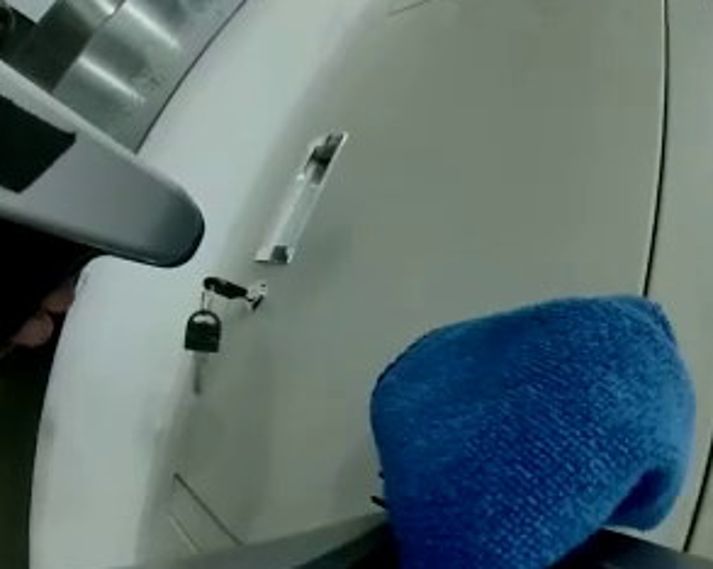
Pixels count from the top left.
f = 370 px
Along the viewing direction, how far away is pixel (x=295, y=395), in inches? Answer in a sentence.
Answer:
The range from the camera to pixel (x=295, y=395) is 7.7in.
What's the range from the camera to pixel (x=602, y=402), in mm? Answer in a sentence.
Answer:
Looking through the camera, pixel (x=602, y=402) is about 53mm away.
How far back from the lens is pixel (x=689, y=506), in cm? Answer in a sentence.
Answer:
In camera coordinates, pixel (x=689, y=506) has a depth of 6.5cm.
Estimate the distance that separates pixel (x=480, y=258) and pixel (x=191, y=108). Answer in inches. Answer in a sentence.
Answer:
The estimated distance from pixel (x=191, y=108) to pixel (x=480, y=258) is 11.7in.
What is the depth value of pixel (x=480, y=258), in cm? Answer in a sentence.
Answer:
The z-distance from the camera to pixel (x=480, y=258) is 15.1cm.
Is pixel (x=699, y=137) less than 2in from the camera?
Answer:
No.
